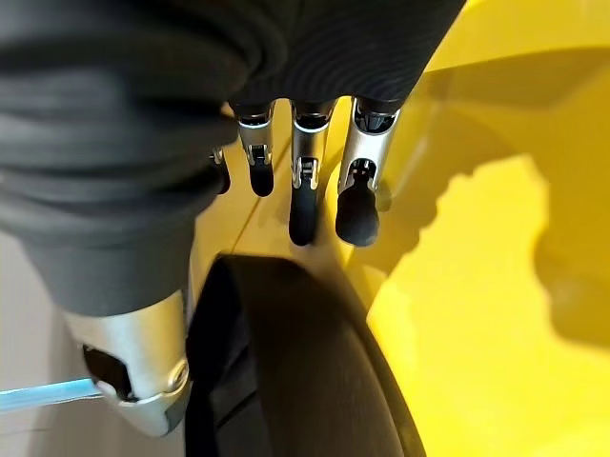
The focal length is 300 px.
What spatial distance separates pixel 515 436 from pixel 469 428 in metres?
0.02

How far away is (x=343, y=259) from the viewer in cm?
17.5

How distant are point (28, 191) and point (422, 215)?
0.14 m

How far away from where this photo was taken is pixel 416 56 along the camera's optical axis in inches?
2.93

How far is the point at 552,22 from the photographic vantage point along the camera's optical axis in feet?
0.34

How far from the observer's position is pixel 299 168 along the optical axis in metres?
0.15

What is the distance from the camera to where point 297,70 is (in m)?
0.07

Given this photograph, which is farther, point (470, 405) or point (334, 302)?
point (334, 302)

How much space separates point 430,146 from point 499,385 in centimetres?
10.3

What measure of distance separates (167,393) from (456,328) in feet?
0.38

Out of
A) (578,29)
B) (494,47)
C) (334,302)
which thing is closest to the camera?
(578,29)

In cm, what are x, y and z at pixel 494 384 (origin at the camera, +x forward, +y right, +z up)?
(11.7, 7.9, -5.5)

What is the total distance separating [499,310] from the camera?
0.386ft

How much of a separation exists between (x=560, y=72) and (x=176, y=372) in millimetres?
164

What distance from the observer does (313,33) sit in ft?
0.21

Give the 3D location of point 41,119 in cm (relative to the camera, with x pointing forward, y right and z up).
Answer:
(4.1, -3.4, 1.7)

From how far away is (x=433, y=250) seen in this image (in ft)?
0.45

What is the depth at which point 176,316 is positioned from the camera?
81mm

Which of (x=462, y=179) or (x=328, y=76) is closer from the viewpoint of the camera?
(x=328, y=76)

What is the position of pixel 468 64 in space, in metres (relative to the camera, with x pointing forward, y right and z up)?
(0.127, 0.075, 0.075)

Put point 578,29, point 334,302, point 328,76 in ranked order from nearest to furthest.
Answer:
1. point 328,76
2. point 578,29
3. point 334,302

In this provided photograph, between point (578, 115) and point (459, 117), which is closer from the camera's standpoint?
point (578, 115)

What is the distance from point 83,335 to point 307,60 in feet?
0.28
